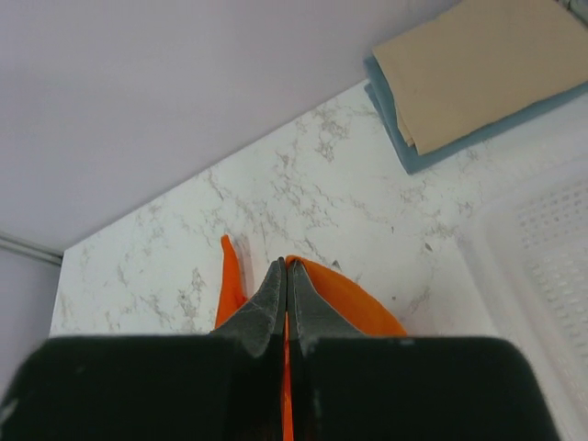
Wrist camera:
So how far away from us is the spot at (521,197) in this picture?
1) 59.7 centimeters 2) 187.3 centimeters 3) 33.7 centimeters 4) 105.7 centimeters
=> 3)
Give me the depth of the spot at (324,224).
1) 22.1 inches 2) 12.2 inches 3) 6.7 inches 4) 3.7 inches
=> 1)
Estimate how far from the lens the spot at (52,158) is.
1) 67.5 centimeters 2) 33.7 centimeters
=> 1)
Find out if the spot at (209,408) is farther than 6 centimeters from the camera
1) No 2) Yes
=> 1)
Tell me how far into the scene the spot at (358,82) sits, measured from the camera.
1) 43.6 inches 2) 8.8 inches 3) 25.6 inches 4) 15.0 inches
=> 3)
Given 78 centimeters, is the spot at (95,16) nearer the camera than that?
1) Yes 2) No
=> 1)
